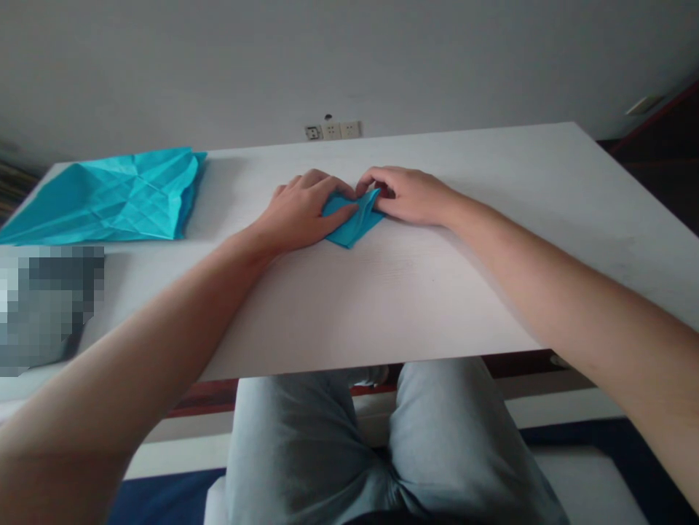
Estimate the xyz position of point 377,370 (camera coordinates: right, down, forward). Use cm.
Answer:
(8.8, 44.3, 68.9)

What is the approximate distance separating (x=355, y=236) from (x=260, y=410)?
383 mm

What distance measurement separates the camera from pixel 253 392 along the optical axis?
0.374 m

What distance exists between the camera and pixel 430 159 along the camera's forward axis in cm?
35.2

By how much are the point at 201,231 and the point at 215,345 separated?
0.195 meters

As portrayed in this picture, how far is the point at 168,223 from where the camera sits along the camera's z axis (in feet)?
1.008

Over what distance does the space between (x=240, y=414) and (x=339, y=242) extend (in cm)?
40.3

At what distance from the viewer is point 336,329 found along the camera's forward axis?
226 mm

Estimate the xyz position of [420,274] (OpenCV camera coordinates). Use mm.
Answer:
(82, 18, 251)

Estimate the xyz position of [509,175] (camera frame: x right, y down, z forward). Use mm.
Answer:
(239, -172, 326)

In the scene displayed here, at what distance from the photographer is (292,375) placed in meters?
0.388

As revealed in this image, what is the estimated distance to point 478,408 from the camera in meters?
0.314

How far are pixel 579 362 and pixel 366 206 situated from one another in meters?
0.283

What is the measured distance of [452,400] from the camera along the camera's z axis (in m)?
0.322

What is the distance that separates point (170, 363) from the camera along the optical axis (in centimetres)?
20.0

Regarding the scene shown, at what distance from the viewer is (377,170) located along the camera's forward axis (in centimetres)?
27.8

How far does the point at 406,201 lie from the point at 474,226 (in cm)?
8.3
